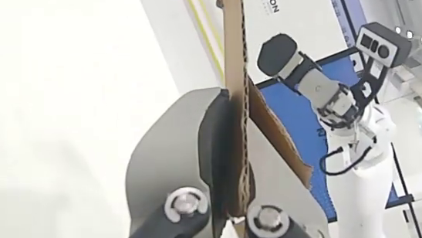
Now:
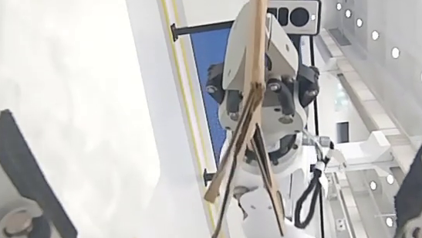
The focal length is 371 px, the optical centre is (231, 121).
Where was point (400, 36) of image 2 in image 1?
out of view
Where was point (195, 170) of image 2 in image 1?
hidden
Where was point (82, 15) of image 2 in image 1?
[144, 105]
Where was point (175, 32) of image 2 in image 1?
hidden
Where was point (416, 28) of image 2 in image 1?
out of view
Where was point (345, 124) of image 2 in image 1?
out of view
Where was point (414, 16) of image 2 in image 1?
out of view
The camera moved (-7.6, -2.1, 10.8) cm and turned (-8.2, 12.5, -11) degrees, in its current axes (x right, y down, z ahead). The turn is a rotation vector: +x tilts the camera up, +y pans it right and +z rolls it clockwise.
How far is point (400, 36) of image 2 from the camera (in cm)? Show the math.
In image 1: out of view, so can't triangulate
Depth by eye ≈ 669.2 cm
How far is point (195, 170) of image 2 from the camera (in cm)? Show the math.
In image 1: hidden, so can't triangulate
Depth by eye ≈ 347.3 cm
